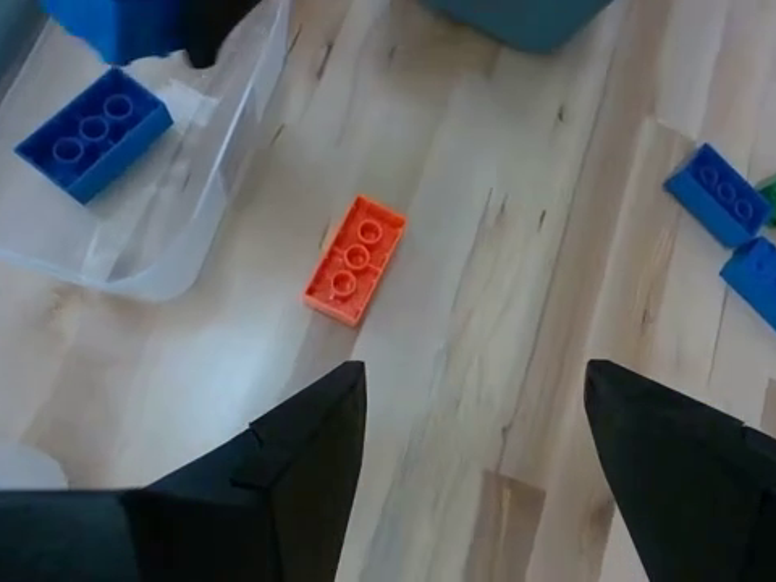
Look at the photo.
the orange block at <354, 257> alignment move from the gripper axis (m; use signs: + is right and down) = -0.049, 0.022
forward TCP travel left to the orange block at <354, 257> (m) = 0.176
